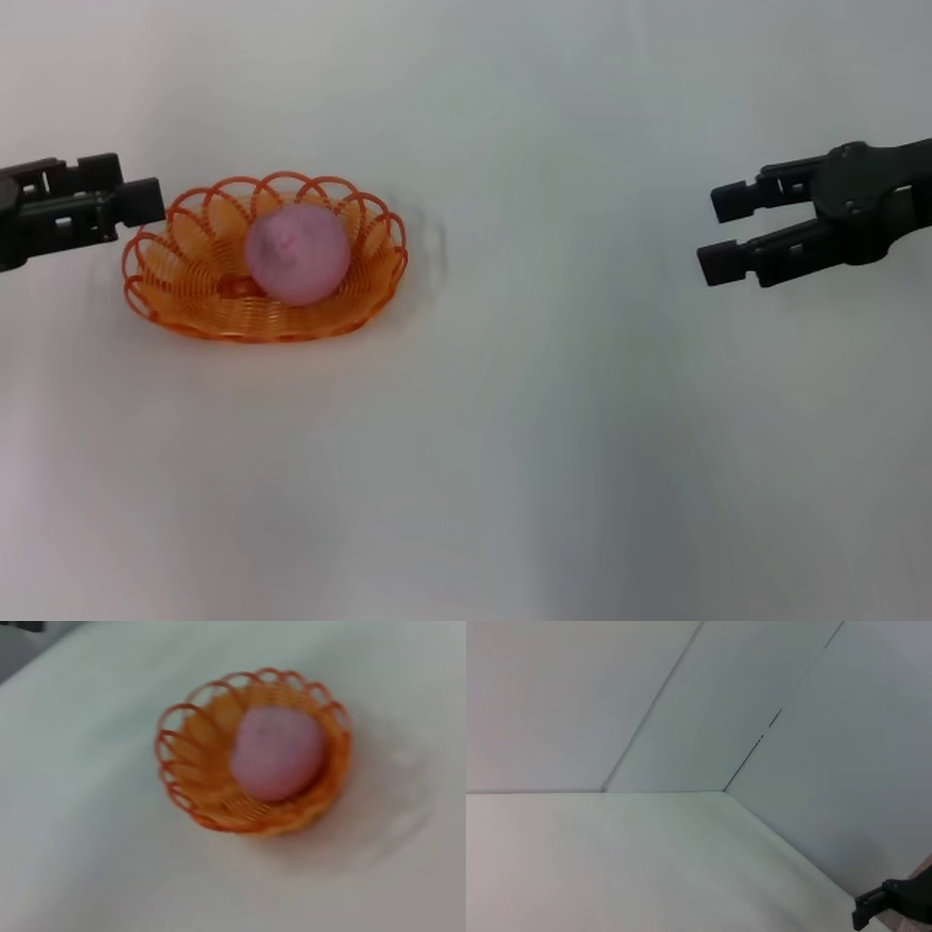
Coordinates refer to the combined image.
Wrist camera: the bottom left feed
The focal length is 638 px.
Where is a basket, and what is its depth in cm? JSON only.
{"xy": [190, 765], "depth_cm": 54.3}
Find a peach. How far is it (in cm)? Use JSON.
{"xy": [276, 752], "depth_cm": 46.6}
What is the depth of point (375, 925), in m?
0.392
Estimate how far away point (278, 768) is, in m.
0.461
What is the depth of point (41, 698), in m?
0.862
